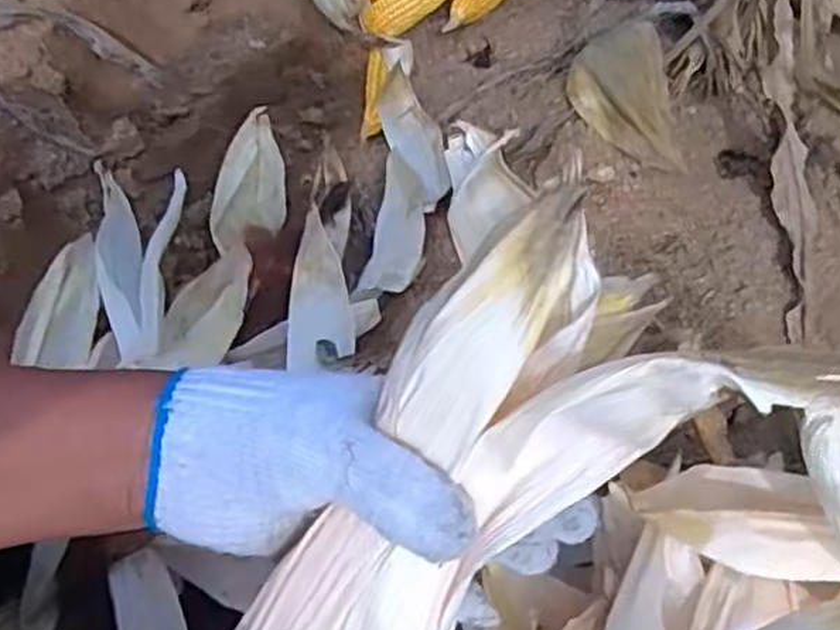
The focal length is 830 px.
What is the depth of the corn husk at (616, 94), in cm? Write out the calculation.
Edges: (644, 18), (644, 166)
Actual size ≈ 13.9 cm
Apparent size = 166 - 18 = 148 px
Depth = focal length × actual size / apparent size = 830 × 13.9 / 148 = 78.0 cm
